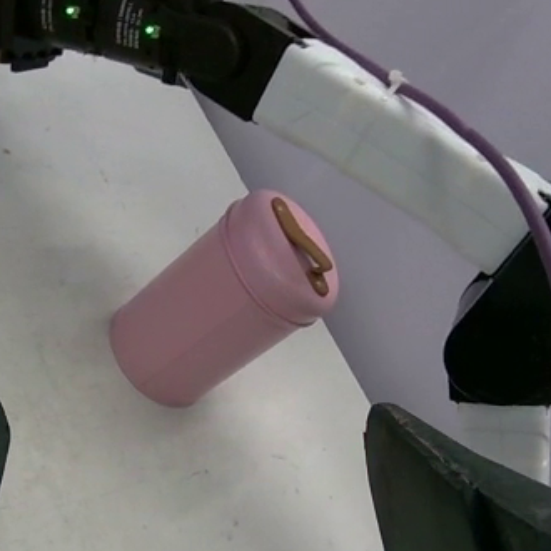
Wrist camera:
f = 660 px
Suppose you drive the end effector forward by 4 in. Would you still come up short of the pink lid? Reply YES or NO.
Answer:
YES
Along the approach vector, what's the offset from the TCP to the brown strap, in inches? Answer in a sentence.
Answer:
The approach depth from the fingertips to the brown strap is about 10.6 in.
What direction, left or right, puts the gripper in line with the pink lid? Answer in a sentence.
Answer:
Measured against the claw, the pink lid lies right.
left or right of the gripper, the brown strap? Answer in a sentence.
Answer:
The lateral correction needed for the brown strap is to the right.
